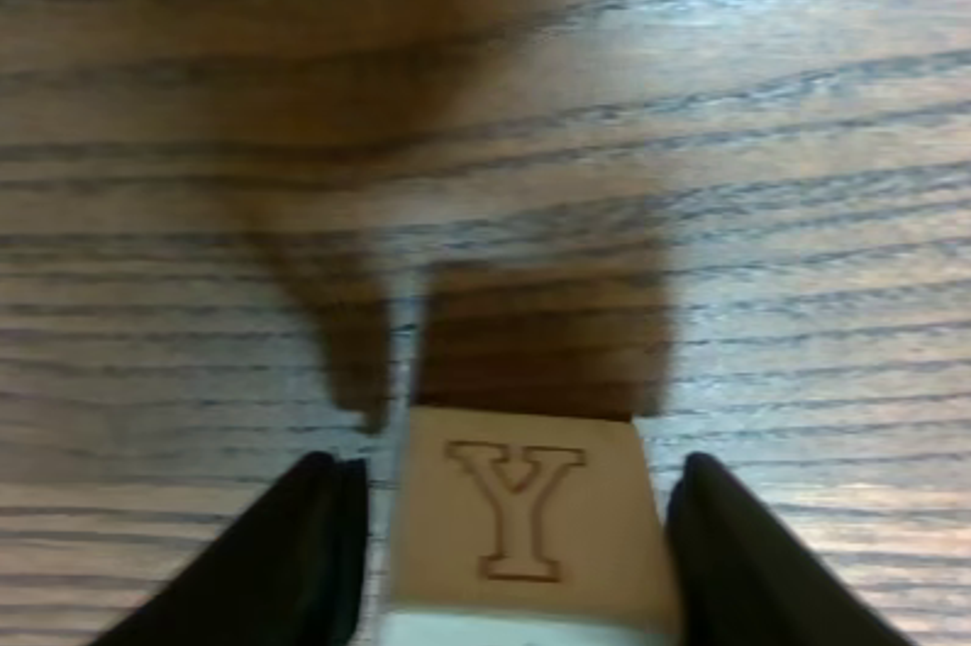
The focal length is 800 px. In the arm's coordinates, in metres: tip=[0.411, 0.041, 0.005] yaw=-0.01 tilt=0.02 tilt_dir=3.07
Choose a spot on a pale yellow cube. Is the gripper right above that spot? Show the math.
Pale yellow cube: at (528, 544)
Going straight down, the gripper lands at: (484, 454)
Offset right in the image ~ 0.005 m
Offset up in the image ~ 0.006 m (measured in the arm's xy plane; from this camera angle, the point appears below the landing spot)
Image right, in the arm's axes = (cos(yaw), sin(yaw)) = (cos(-0.01), sin(-0.01)) = (1.000, -0.010)
Image up, in the arm's axes = (-sin(yaw), cos(yaw)) = (0.010, 1.000)
Move = offset right * image right + offset up * image up = 0.005 * (1.000, -0.010) + 0.006 * (0.010, 1.000) = (0.005, 0.006) m
New position = tip + move = (0.411, 0.041) + (0.005, 0.006) = (0.416, 0.047) m
Distance to move = sqrt(0.005**2 + 0.006**2) = 0.008 m
Lined up (within 0.02 m)? 0.008 < 0.02, so yes
